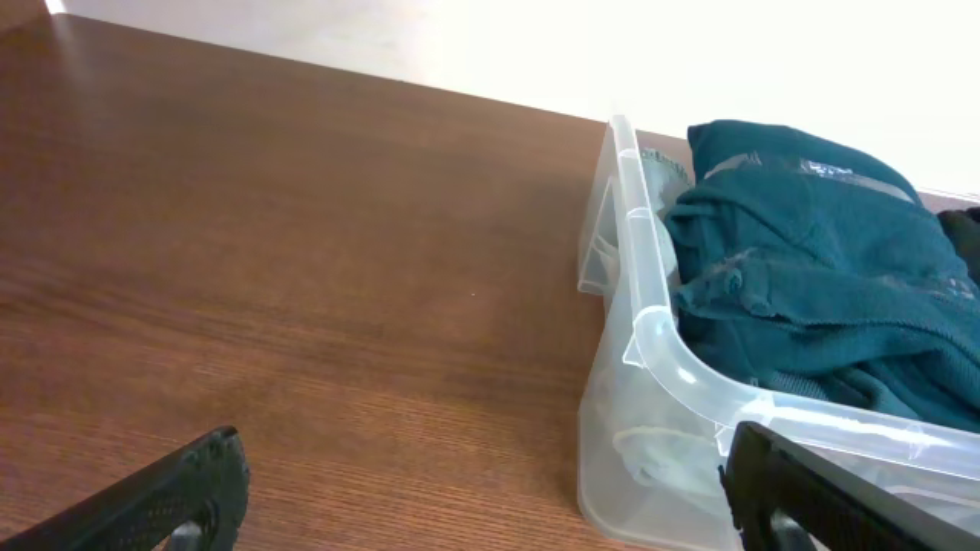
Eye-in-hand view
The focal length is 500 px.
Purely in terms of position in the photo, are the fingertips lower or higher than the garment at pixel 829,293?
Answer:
lower
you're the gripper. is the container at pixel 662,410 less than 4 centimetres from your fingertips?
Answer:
no
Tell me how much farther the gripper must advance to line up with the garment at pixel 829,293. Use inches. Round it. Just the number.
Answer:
4
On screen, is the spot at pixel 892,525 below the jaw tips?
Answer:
yes
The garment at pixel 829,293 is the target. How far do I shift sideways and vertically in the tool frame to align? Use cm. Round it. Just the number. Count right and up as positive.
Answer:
[14, -2]
